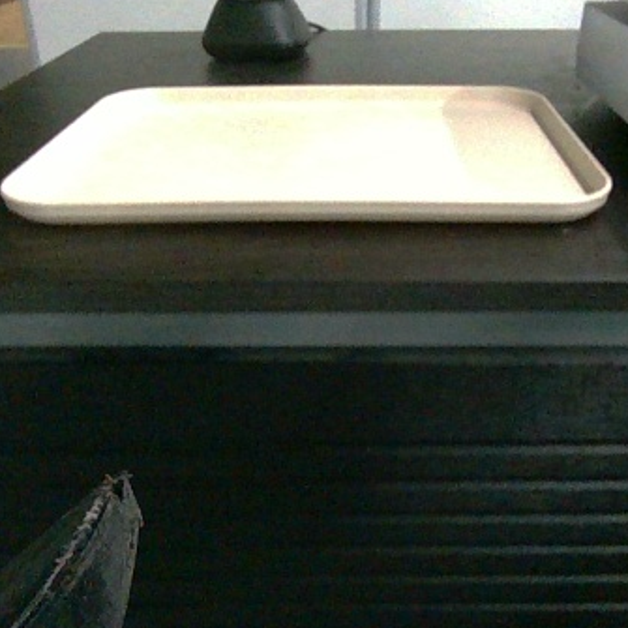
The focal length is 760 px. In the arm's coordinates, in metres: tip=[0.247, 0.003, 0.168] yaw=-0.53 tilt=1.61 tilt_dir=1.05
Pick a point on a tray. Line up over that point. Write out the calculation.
Tray: pixel (314, 152)
Spot straight below the gripper: below the picture
Gap right in the picture: about -0.039 m
Gap up in the picture: about 0.378 m
Picture right, in the arm's axes = (cos(yaw), sin(yaw)) = (cos(-0.53), sin(-0.53)) = (0.863, -0.506)
Picture up, in the arm's axes = (-sin(yaw), cos(yaw)) = (0.506, 0.863)
Move = gap right * picture right + gap up * picture up = -0.039 * (0.863, -0.506) + 0.378 * (0.506, 0.863) = (0.158, 0.346) m
Goal = tip + move = (0.247, 0.003) + (0.158, 0.346) = (0.405, 0.349) m
Length of the move = sqrt(0.158^2 + 0.346^2) = 0.380 m
Already lined up (within 0.02 m)? 0.380 >= 0.02, so no
